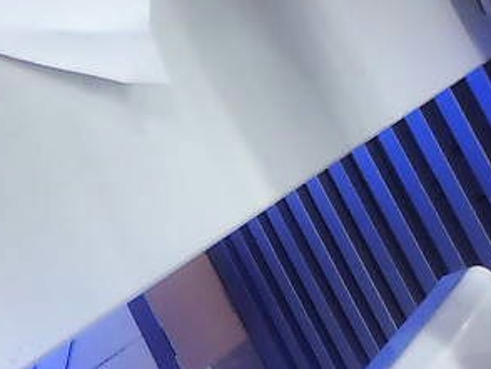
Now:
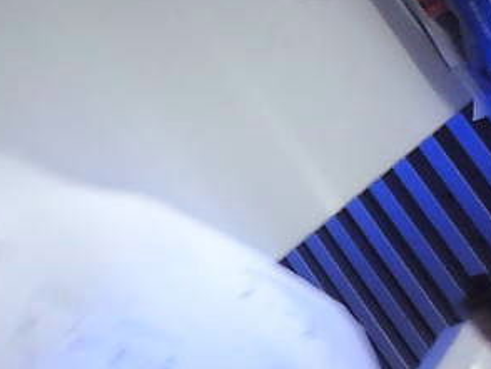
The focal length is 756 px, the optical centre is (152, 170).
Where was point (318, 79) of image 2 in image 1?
[354, 7]
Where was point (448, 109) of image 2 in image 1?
[479, 56]
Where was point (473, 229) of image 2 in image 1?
[476, 186]
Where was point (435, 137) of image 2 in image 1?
[452, 89]
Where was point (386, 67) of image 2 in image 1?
[423, 4]
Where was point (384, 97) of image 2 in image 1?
[418, 35]
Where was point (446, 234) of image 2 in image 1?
[448, 188]
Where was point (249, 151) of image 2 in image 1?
[279, 71]
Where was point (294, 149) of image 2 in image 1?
[324, 75]
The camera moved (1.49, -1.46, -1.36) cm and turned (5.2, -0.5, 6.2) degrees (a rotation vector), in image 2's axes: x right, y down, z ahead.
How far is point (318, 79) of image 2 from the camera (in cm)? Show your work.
In image 1: (354, 7)
Lens distortion: small
With the camera's turn undone = (354, 7) rotated by (-5.2, 0.5, -6.2) degrees = (343, 56)
Disparity in x = 343 - 318 = 25 px
Pixels from centre = 343 - 152 = 191 px
Depth = (focal length · move right - pixels from centre · move ahead) / disparity = (756 · 1.49 - 191 · (-1.36)) / 25 = (1126.44 - (-259.76)) / 25 = 1386.2 / 25 = 55.4 cm
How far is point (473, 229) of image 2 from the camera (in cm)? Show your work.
In image 1: (476, 186)
Lens distortion: small
With the camera's turn undone = (476, 186) rotated by (-5.2, 0.5, -6.2) degrees = (489, 219)
Disparity in x = 489 - 473 = 16 px
Pixels from centre = 489 - 152 = 337 px
Depth = (focal length · move right - pixels from centre · move ahead) / disparity = (756 · 1.49 - 337 · (-1.36)) / 16 = (1126.44 - (-458.32)) / 16 = 1584.76 / 16 = 99.0 cm
